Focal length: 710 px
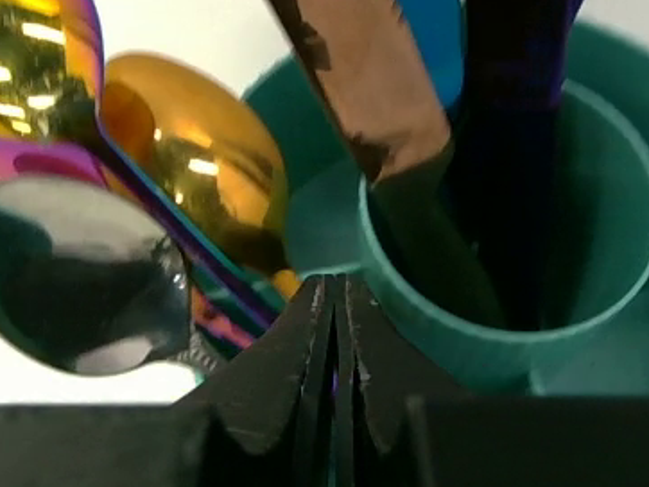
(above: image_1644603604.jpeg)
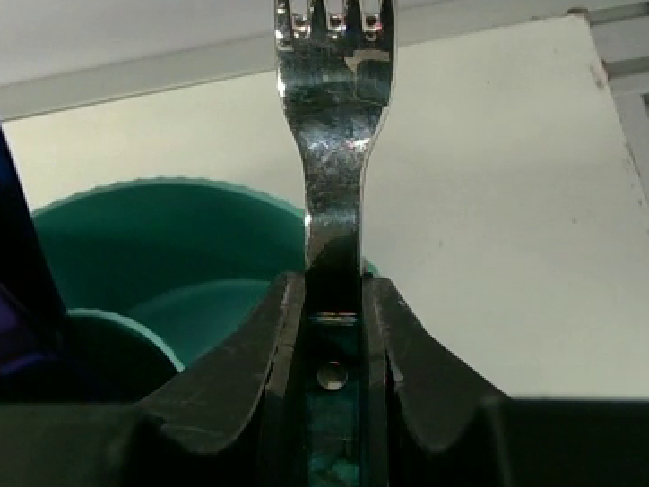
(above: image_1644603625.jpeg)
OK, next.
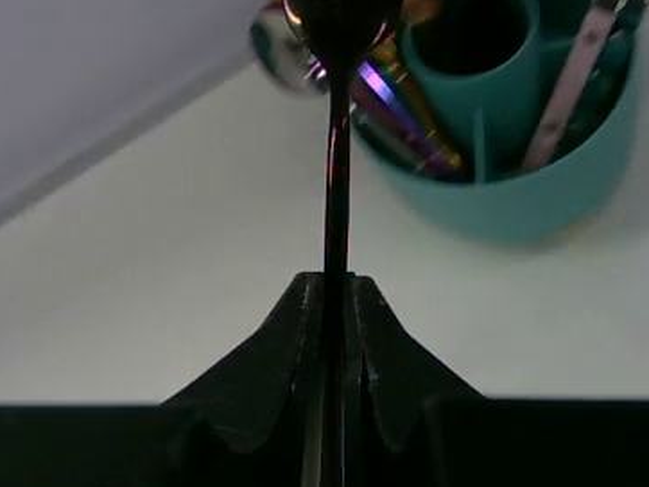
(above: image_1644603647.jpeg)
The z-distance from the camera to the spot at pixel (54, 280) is 52.0 centimetres.
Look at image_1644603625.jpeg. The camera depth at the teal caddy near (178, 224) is 20.7 centimetres.
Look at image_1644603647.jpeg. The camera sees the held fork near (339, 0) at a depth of 13.6 centimetres.
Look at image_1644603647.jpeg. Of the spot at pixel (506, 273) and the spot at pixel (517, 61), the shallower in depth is the spot at pixel (517, 61).
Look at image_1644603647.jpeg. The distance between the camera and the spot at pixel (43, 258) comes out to 53.3 centimetres.
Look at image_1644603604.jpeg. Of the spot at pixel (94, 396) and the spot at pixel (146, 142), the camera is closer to the spot at pixel (146, 142).
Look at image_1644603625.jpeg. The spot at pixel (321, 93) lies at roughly 13.8 centimetres from the camera.
